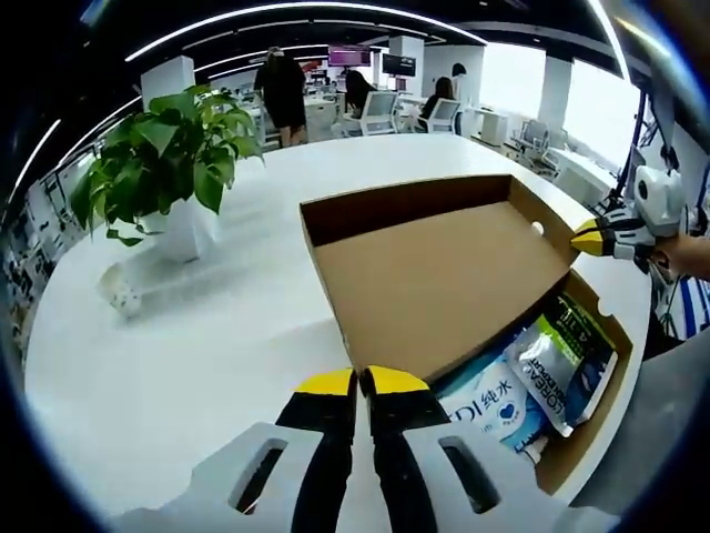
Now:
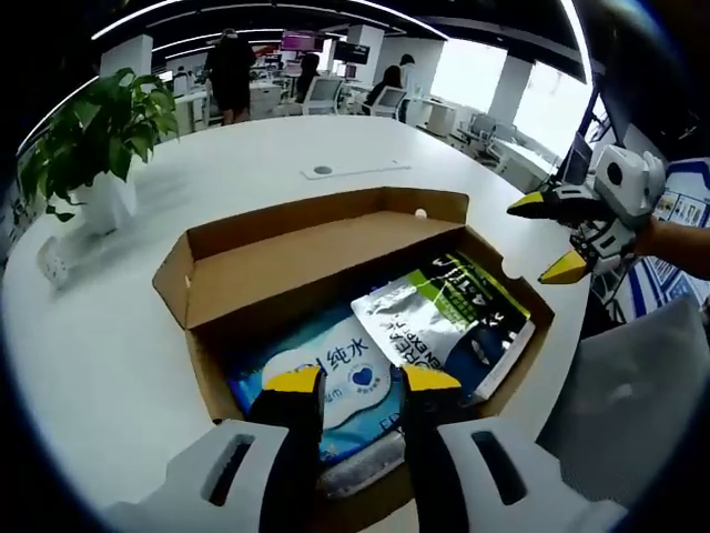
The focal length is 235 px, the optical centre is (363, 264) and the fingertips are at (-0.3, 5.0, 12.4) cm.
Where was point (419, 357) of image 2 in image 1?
[551, 391]
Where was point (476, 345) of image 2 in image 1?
[583, 377]
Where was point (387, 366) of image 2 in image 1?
[524, 401]
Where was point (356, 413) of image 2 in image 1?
[501, 441]
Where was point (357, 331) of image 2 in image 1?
[503, 374]
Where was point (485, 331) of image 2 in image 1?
[588, 364]
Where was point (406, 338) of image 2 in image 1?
[542, 376]
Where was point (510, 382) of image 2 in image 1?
[604, 403]
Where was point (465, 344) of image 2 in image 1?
[577, 377]
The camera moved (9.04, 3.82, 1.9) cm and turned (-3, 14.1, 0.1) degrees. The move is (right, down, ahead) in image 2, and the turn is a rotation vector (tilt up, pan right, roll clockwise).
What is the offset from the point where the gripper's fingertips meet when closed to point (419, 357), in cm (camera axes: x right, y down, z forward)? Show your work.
Same point in image 1: (551, 391)
Lens distortion: too large to triangulate
Estimated depth: about 16.4 cm
Right of the camera: about 4.3 cm
Down from the camera: about 7.0 cm
Offset = (right, down, depth) - fingertips = (4.3, 7.0, 16.4) - (-0.3, 5.0, 12.4) = (4.6, 2.0, 4.0) cm
Is that point where the fingertips would close? no
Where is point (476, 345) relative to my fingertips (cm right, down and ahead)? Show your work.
Same point in image 1: (583, 377)
Lens distortion: too large to triangulate
Estimated depth: about 17.4 cm
Right of the camera: about 9.6 cm
Down from the camera: about 6.9 cm
Offset = (right, down, depth) - fingertips = (9.6, 6.9, 17.4) - (-0.3, 5.0, 12.4) = (9.9, 1.9, 5.0) cm
Is that point where the fingertips would close? no
